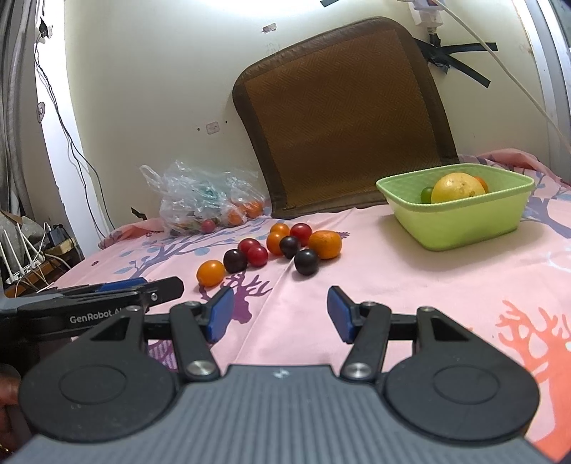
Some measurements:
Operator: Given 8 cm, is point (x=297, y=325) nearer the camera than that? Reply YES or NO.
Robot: NO
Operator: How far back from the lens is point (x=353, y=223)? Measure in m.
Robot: 0.368 m
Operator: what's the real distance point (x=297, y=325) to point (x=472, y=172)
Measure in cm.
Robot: 34.3 cm
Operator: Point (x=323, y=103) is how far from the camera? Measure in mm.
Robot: 459 mm
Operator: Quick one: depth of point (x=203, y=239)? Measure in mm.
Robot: 501 mm
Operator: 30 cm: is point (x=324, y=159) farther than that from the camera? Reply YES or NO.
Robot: YES
